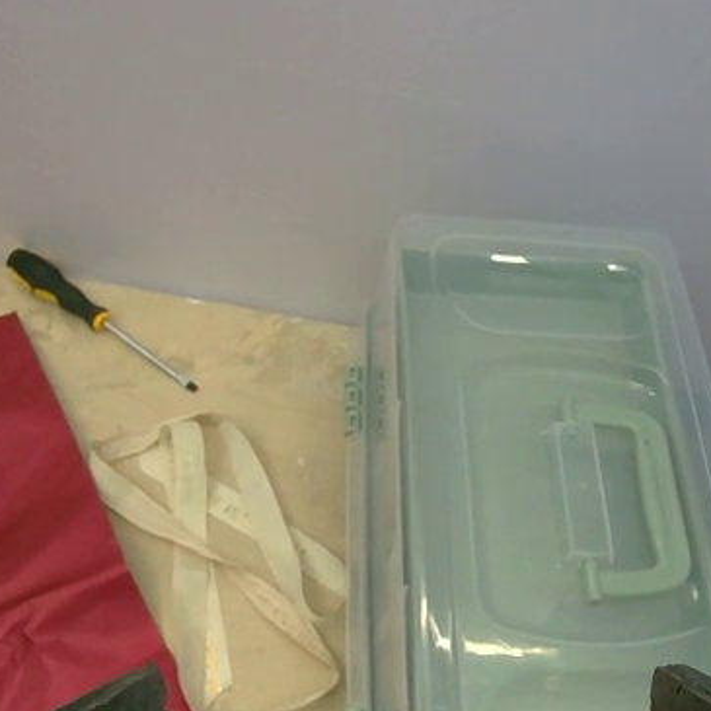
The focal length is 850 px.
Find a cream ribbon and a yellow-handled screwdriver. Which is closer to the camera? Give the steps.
Cream ribbon: pixel (254, 659), depth ≈ 60.2 cm
Yellow-handled screwdriver: pixel (53, 289), depth ≈ 70.7 cm
Comparison: 60.2 < 70.7
Closer: cream ribbon
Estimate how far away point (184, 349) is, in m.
0.720
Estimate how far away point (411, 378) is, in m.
0.485
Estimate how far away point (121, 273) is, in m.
0.734
